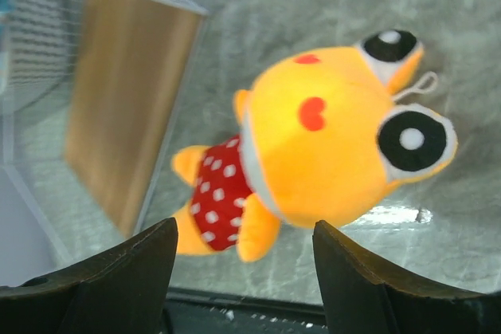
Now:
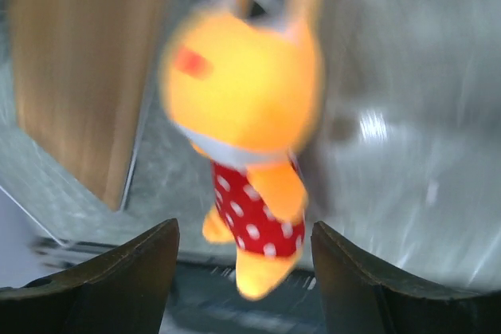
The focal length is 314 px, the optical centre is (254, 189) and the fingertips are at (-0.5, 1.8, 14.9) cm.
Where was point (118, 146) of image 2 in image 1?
[138, 175]
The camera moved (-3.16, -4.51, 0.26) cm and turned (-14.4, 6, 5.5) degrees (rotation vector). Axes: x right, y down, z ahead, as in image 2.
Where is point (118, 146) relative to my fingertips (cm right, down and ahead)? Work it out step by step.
Match in image 1: (138, 175)
Lens distortion: small
Without the rotation = (138, 175) rotated by (14.4, -6, -5.5) degrees = (88, 105)
Disparity in y = 105 - 146 = -41 px
Pixels from centre = 105 - 189 = -84 px
Depth = (focal length × move down - pixels from centre × move ahead) / disparity = (314 × (-4.51) - (-84) × 0.26) / (-41) = (-1416.14 - (-21.84)) / (-41) = -1394.3 / (-41) = 34.0 cm
Right of the camera = (x - centre x) × depth / focal length = (118 - 254) × 34.0 / 314 = -14.7 cm
Down from the camera = (y - centre y) × depth / focal length = (146 - 189) × 34.0 / 314 = -4.7 cm
Offset = (right, down, depth) - fingertips = (-14.7, -4.7, 34.0) - (-0.5, 1.8, 14.9) = (-14.2, -6.5, 19.1) cm
Would closing now pinch that exact spot? no
